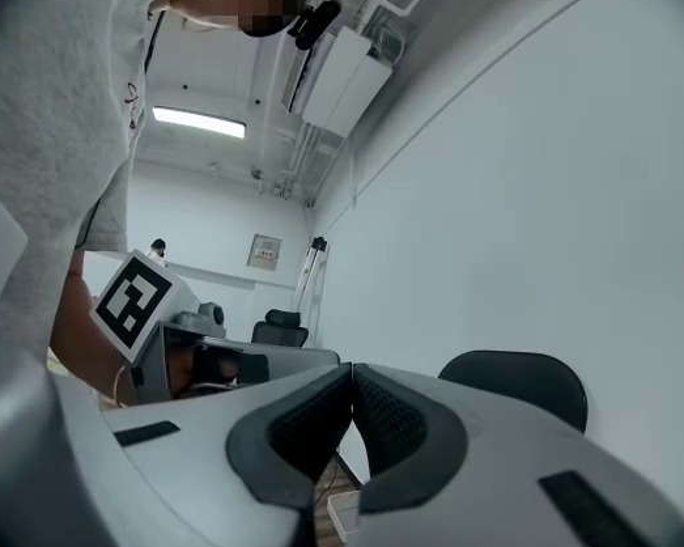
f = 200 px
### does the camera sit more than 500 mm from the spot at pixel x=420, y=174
yes

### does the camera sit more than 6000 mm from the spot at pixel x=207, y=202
no

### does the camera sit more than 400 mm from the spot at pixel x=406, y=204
yes

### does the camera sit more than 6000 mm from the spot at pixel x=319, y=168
no

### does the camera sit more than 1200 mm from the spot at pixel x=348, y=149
yes

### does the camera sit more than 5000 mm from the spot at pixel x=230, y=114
no

